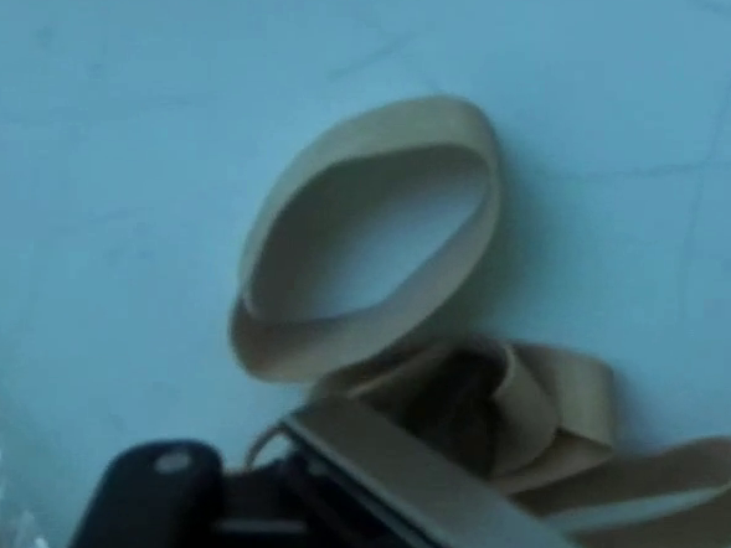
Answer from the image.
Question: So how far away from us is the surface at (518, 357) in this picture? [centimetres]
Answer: ~14.9 centimetres

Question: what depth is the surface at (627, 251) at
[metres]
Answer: ~0.140 metres

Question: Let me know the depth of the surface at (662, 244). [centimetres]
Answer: ~13.8 centimetres

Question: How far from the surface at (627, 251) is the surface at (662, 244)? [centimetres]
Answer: ~0.5 centimetres

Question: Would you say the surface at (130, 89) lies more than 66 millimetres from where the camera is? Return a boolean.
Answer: True

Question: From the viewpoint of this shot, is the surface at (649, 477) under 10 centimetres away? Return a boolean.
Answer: False

